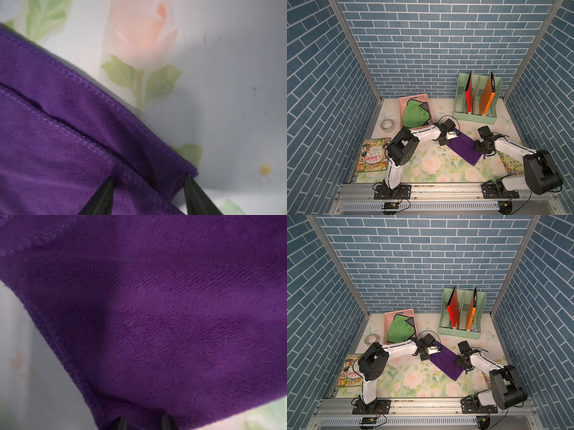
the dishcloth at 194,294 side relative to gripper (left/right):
right
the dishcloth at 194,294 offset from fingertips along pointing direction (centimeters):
1.3
